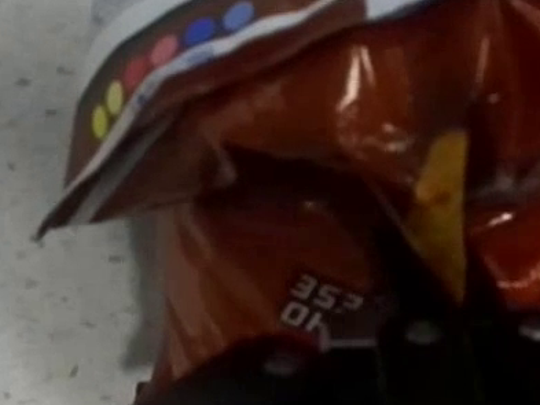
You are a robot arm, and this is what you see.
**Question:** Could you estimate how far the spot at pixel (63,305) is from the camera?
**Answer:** 234 millimeters

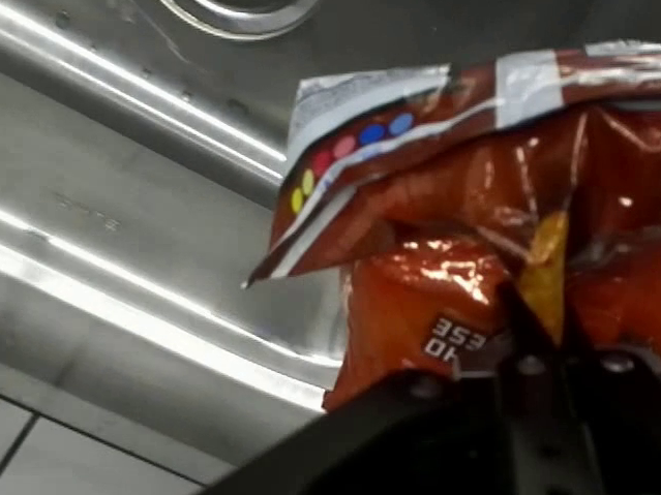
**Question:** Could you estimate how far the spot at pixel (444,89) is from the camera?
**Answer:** 141 millimeters

